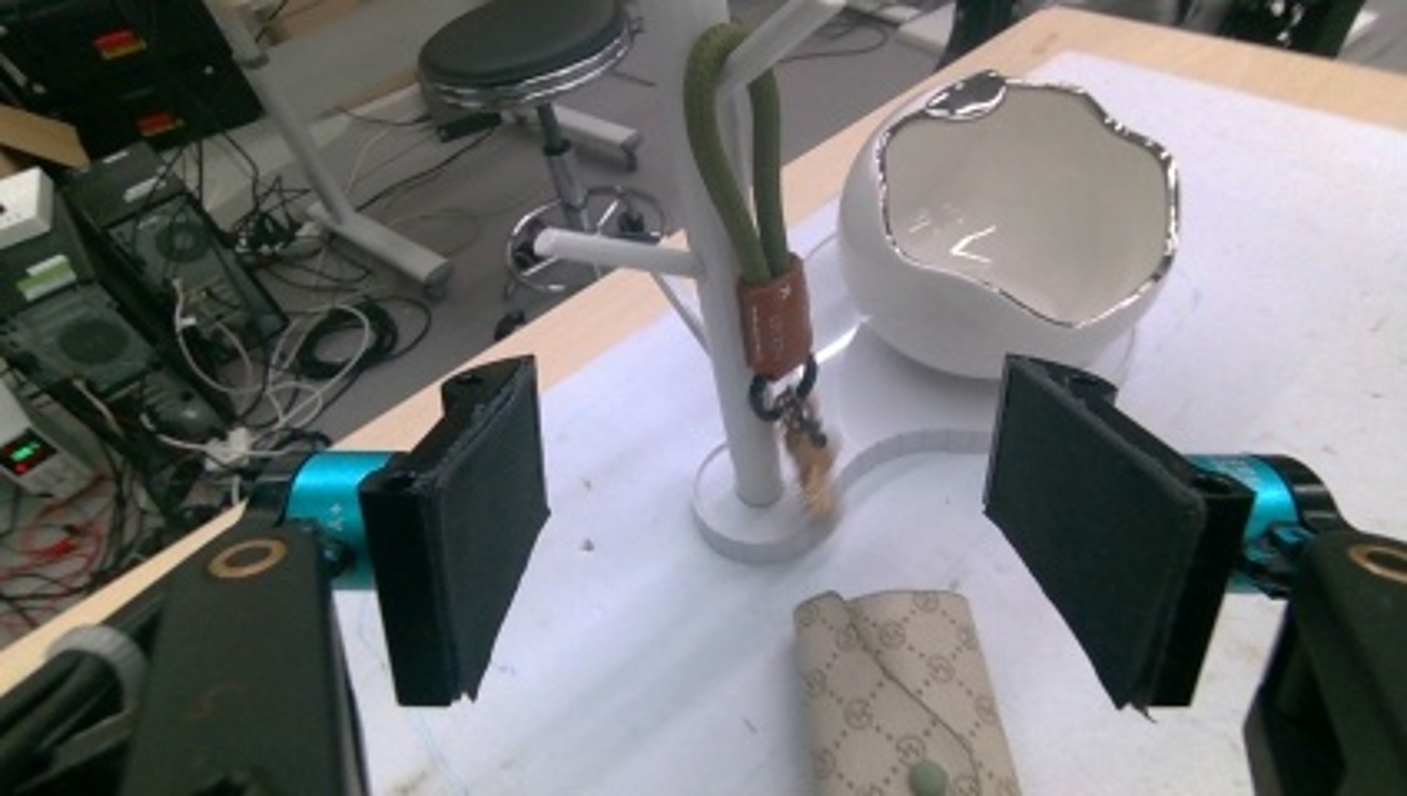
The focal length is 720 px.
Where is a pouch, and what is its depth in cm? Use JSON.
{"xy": [904, 698], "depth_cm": 21.8}
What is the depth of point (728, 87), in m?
0.164
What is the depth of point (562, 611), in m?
0.289
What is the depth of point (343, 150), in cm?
196.2
